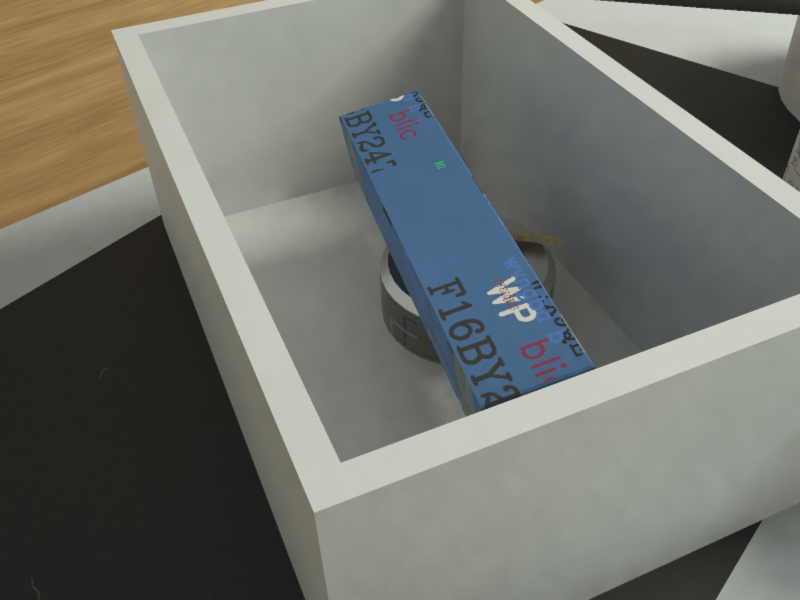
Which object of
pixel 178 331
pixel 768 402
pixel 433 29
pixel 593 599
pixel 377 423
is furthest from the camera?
pixel 433 29

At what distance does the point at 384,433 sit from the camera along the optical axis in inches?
14.29

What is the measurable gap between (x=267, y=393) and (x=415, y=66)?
298 millimetres

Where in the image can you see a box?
[458, 259]

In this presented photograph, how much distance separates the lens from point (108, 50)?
0.806m

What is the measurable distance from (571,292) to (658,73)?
0.862 ft

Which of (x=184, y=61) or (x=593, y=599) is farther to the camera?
(x=184, y=61)

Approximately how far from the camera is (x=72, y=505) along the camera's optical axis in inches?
13.49

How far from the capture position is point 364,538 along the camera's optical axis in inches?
8.47

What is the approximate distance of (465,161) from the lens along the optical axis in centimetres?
52.1

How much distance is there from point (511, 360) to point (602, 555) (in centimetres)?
7.5

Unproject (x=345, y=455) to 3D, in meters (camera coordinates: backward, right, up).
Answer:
(-0.355, -0.024, -0.067)

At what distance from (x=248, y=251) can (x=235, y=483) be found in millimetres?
153

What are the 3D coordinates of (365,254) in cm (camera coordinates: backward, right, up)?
(-45.5, -1.9, 2.5)

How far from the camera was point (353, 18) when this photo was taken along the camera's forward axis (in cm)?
43.9

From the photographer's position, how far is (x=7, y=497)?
1.136 ft

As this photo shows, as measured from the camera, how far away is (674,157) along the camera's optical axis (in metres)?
0.331

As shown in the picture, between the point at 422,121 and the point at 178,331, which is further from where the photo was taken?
the point at 178,331
